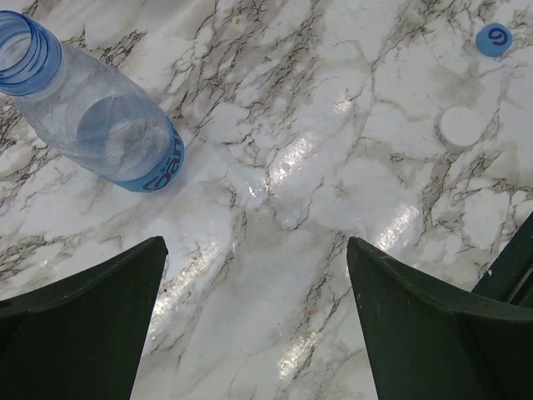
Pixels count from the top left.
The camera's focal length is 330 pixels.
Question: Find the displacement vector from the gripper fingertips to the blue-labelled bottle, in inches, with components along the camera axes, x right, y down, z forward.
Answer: (-3.3, -2.6, 0.2)

